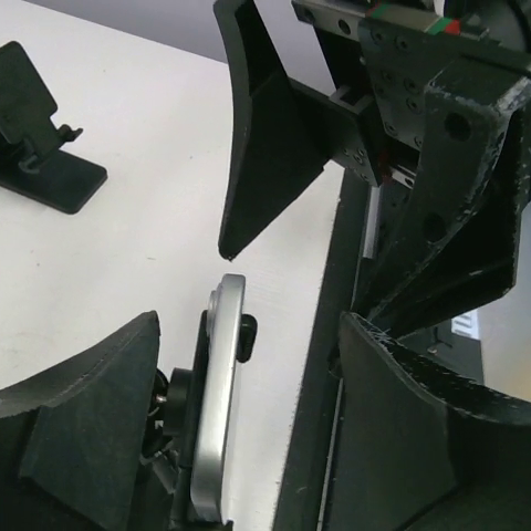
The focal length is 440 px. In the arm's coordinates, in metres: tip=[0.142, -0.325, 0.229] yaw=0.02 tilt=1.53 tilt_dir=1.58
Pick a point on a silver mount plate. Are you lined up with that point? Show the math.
Silver mount plate: pixel (219, 377)
Going straight down, the gripper lands at: (200, 468)
Offset right in the image: about -0.008 m (as if seen from straight overhead; perspective puts the point's pixel right of the landing spot)
Offset up in the image: about -0.016 m (as if seen from straight overhead; perspective puts the point's pixel above the landing spot)
Image right, in the arm's axes = (cos(yaw), sin(yaw)) = (cos(0.02), sin(0.02)) = (1.000, 0.020)
Image up, in the arm's axes = (-sin(yaw), cos(yaw)) = (-0.020, 1.000)
Move = offset right * image right + offset up * image up = -0.008 * (1.000, 0.020) + (-0.016) * (-0.020, 1.000) = (-0.008, -0.016) m
New position = tip + move = (0.142, -0.325) + (-0.008, -0.016) = (0.134, -0.341) m
Length of the move = sqrt((-0.008)^2 + (-0.016)^2) = 0.018 m
Lined up (within 0.02 m)? 0.018 < 0.02, so yes
